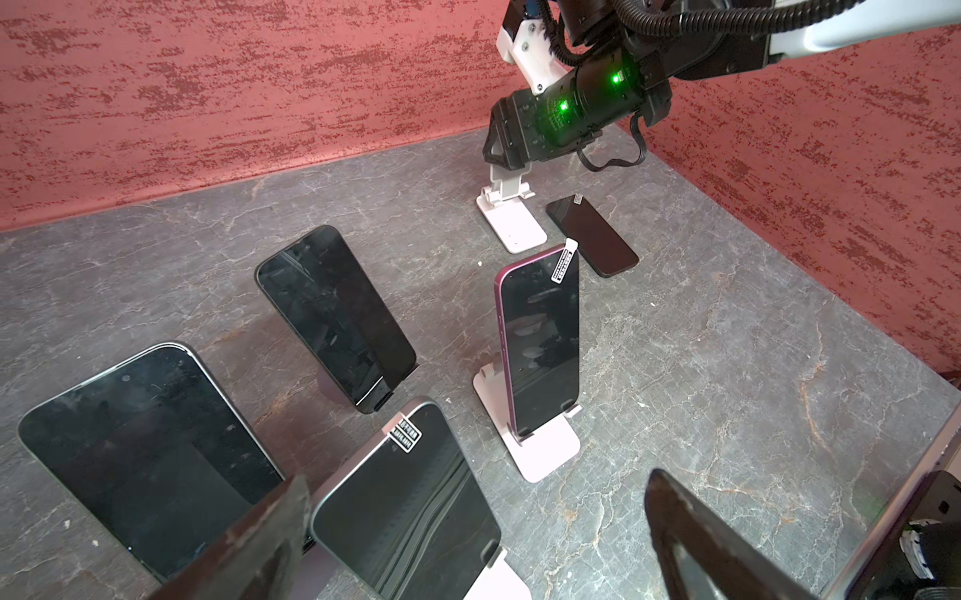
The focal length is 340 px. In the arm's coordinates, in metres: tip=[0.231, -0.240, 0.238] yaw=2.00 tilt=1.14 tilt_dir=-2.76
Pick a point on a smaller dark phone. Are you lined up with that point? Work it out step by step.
Smaller dark phone: pixel (605, 251)
Going straight down, the gripper lands at: (452, 540)
Gap right in the image ≈ 0.213 m
Gap up in the image ≈ 0.328 m
Image right, in the arm's axes = (cos(yaw), sin(yaw)) = (cos(2.00), sin(2.00)) = (-0.416, 0.909)
Image up, in the arm's axes = (-sin(yaw), cos(yaw)) = (-0.909, -0.416)
Move = gap right × image right + gap up × image up = 0.213 × (-0.416, 0.909) + 0.328 × (-0.909, -0.416) = (-0.387, 0.057) m
Goal = tip + move = (0.231, -0.240) + (-0.387, 0.057) = (-0.156, -0.183) m
Length of the move = √((-0.387)² + 0.057²) = 0.391 m
Lined up (within 0.02 m)? 0.391 ≥ 0.02, so no
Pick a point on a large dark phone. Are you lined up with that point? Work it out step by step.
Large dark phone: pixel (315, 282)
Going straight down, the gripper lands at: (452, 540)
Gap right in the image ≈ -0.113 m
Gap up in the image ≈ 0.156 m
Image right, in the arm's axes = (cos(yaw), sin(yaw)) = (cos(2.00), sin(2.00)) = (-0.416, 0.909)
Image up, in the arm's axes = (-sin(yaw), cos(yaw)) = (-0.909, -0.416)
Move = gap right × image right + gap up × image up = -0.113 × (-0.416, 0.909) + 0.156 × (-0.909, -0.416) = (-0.095, -0.168) m
Goal = tip + move = (0.231, -0.240) + (-0.095, -0.168) = (0.136, -0.408) m
Length of the move = √((-0.095)² + (-0.168)²) = 0.193 m
Lined up (within 0.02 m)? 0.193 ≥ 0.02, so no
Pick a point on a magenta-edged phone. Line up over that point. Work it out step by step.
Magenta-edged phone: pixel (538, 305)
Going straight down, the gripper lands at: (452, 540)
Gap right in the image ≈ 0.056 m
Gap up in the image ≈ 0.129 m
Image right, in the arm's axes = (cos(yaw), sin(yaw)) = (cos(2.00), sin(2.00)) = (-0.416, 0.909)
Image up, in the arm's axes = (-sin(yaw), cos(yaw)) = (-0.909, -0.416)
Move = gap right × image right + gap up × image up = 0.056 × (-0.416, 0.909) + 0.129 × (-0.909, -0.416) = (-0.141, -0.003) m
Goal = tip + move = (0.231, -0.240) + (-0.141, -0.003) = (0.090, -0.243) m
Length of the move = √((-0.141)² + (-0.003)²) = 0.141 m
Already lined up (within 0.02 m)? 0.141 ≥ 0.02, so no
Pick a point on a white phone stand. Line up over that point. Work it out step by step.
White phone stand: pixel (552, 444)
Going straight down, the gripper lands at: (452, 540)
Gap right in the image ≈ 0.097 m
Gap up in the image ≈ 0.078 m
Image right, in the arm's axes = (cos(yaw), sin(yaw)) = (cos(2.00), sin(2.00)) = (-0.416, 0.909)
Image up, in the arm's axes = (-sin(yaw), cos(yaw)) = (-0.909, -0.416)
Move = gap right × image right + gap up × image up = 0.097 × (-0.416, 0.909) + 0.078 × (-0.909, -0.416) = (-0.111, 0.056) m
Goal = tip + move = (0.231, -0.240) + (-0.111, 0.056) = (0.120, -0.184) m
Length of the move = √((-0.111)² + 0.056²) = 0.124 m
Already lined up (within 0.02 m)? 0.124 ≥ 0.02, so no
